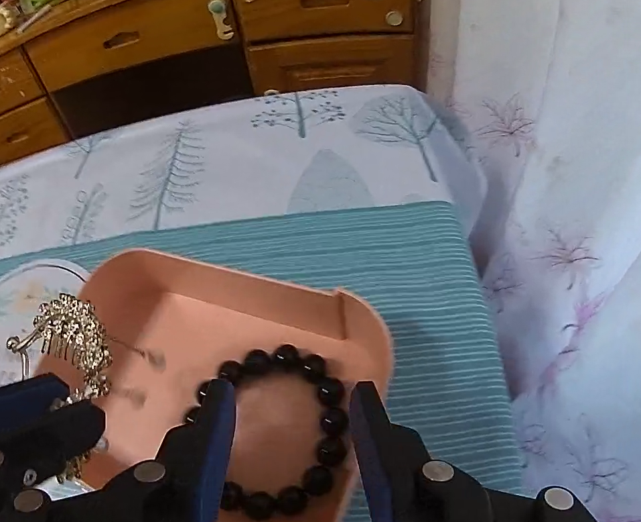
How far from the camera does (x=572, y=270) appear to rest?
0.411 meters

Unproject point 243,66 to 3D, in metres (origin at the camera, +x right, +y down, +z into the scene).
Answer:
(-0.154, -0.409, 0.785)

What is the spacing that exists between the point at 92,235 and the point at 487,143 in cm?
52.9

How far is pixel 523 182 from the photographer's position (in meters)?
0.386

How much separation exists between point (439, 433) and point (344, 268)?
116 millimetres

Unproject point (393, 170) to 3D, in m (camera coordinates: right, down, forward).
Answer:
(0.056, -0.070, 0.307)

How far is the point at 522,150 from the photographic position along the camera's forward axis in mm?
545

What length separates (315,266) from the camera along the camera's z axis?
0.261 metres

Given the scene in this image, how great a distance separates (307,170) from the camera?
0.317 m

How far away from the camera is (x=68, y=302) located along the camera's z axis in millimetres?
134

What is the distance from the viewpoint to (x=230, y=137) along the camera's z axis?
1.163 feet

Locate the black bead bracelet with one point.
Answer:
(274, 437)

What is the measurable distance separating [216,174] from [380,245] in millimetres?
149

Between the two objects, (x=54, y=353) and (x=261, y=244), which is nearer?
(x=54, y=353)

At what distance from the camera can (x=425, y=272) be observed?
25.0cm

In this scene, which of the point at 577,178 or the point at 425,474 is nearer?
the point at 425,474

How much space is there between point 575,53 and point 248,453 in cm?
36.9
